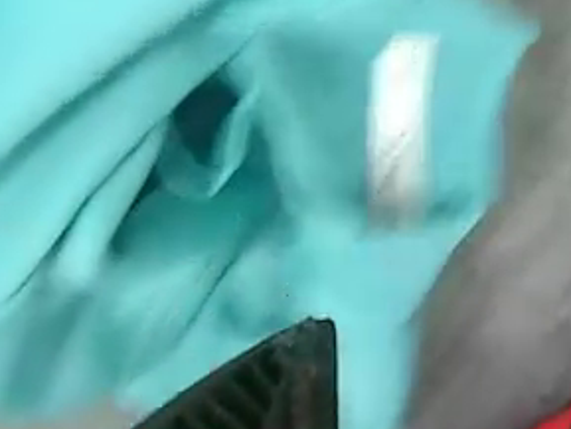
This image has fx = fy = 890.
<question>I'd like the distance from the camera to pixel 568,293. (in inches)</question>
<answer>9.4 in</answer>
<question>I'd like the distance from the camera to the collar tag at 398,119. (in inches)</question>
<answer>8.2 in</answer>
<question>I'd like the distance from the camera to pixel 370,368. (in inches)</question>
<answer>8.9 in</answer>
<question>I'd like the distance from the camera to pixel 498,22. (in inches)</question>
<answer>8.0 in</answer>
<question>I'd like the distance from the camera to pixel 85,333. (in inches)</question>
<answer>8.8 in</answer>
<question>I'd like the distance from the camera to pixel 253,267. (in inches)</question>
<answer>9.0 in</answer>
